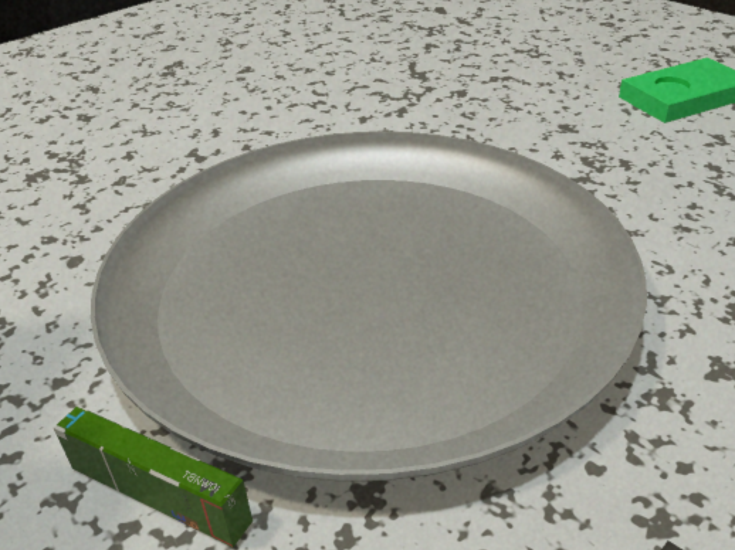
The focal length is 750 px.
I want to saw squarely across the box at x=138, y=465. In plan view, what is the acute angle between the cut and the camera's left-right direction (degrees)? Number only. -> 60
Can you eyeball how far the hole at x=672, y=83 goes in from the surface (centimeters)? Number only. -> 0.3
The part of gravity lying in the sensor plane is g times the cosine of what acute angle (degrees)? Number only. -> 38
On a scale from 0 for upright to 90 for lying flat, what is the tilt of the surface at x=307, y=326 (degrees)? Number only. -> 90
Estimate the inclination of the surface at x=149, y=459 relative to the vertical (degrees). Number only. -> 89
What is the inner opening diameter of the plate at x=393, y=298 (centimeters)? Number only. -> 21.0
